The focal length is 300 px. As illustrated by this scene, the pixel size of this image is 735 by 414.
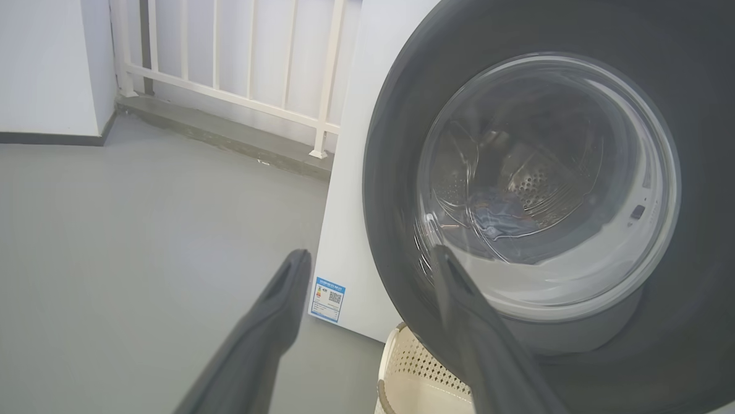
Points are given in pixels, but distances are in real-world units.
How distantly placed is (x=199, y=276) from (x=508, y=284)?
69.1cm

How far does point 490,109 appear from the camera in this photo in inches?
17.24

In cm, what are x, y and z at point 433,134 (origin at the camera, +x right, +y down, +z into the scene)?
(10.2, -11.2, 46.0)

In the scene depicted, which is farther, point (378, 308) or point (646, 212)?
point (378, 308)

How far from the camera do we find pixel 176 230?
868 mm

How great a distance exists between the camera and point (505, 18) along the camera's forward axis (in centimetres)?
34.8

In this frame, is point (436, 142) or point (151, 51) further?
point (151, 51)

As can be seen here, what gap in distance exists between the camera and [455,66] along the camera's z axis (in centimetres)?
39.6

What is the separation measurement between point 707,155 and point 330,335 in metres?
0.695

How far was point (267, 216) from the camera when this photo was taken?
3.333 ft

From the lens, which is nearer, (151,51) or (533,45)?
(533,45)

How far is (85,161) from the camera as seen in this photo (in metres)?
1.113

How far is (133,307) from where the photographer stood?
625mm

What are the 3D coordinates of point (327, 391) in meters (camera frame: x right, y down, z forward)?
(-0.073, 0.339, 0.554)

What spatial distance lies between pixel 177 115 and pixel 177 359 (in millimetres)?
1218

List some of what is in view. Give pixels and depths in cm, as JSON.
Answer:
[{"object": "door", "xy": [395, 224], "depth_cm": 49.7}, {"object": "white railing", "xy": [217, 51], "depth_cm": 120.9}]

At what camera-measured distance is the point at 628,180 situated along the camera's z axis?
41.8 centimetres

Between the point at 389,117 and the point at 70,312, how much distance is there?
72.0cm
